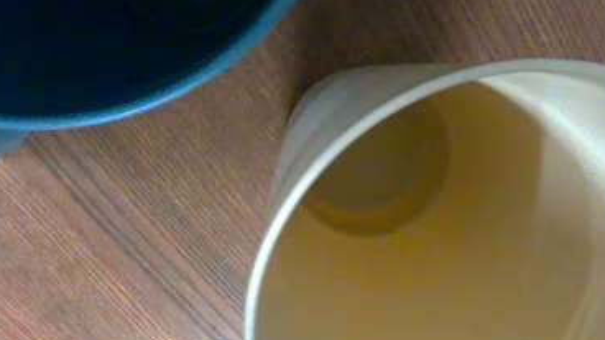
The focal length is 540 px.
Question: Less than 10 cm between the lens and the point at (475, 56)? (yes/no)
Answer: no

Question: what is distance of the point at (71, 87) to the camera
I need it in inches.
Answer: roughly 3.7 in

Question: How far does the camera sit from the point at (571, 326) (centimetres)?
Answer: roughly 13.0 cm

